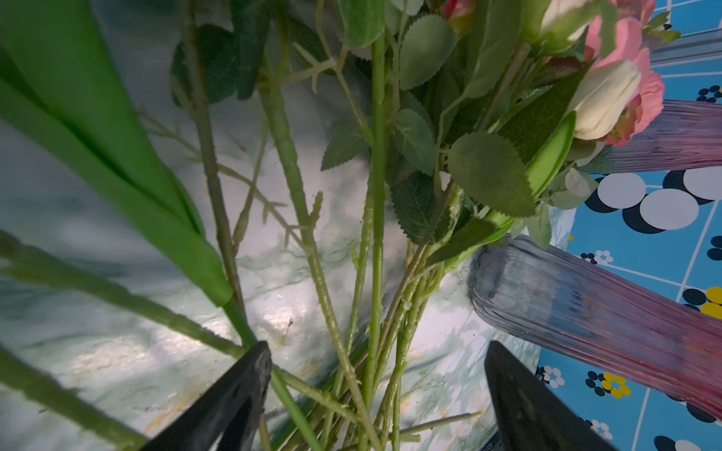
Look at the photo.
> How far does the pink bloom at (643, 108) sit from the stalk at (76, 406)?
roughly 42.0 cm
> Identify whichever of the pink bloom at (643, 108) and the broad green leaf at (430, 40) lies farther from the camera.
the pink bloom
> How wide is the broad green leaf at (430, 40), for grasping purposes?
roughly 2.2 cm
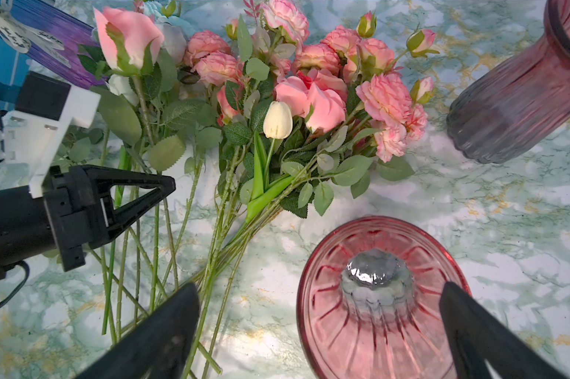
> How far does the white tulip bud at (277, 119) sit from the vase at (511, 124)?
roughly 25.2 cm
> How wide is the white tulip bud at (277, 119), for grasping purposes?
roughly 3.4 cm
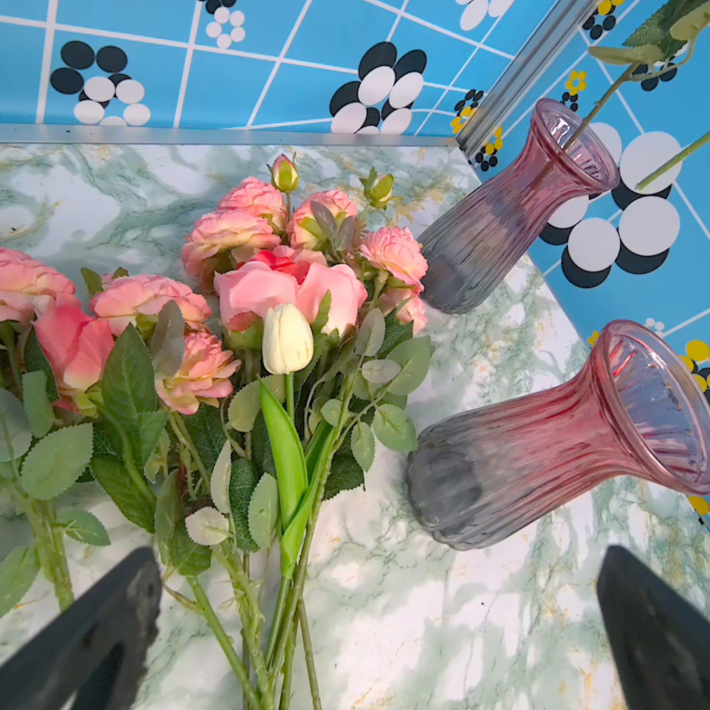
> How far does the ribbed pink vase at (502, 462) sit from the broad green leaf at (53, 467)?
roughly 27.7 cm
